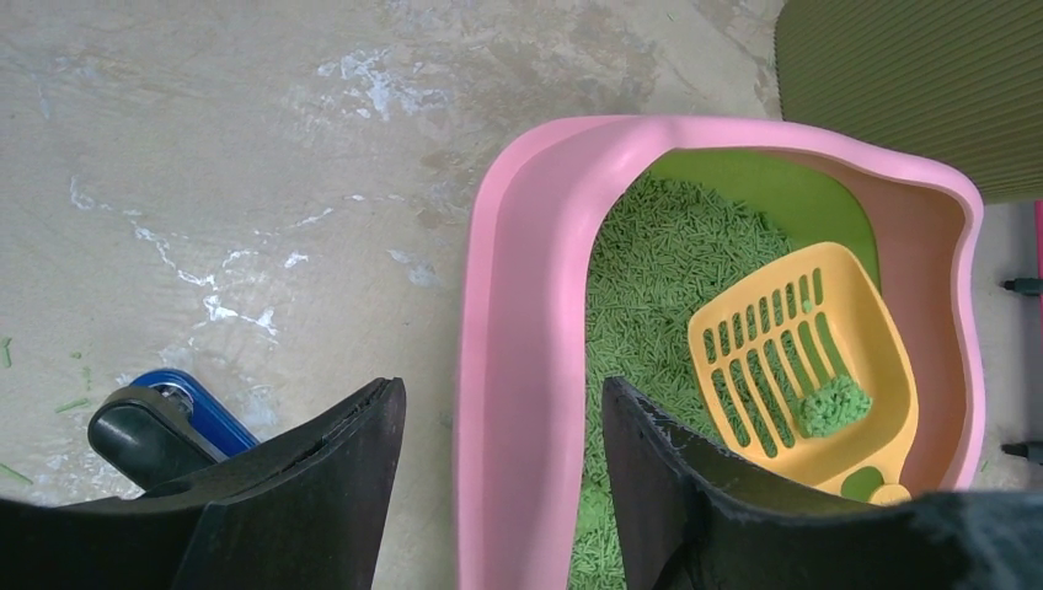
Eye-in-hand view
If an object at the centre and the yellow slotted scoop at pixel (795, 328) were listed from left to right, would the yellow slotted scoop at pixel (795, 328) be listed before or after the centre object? after
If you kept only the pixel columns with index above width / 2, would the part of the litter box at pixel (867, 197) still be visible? yes
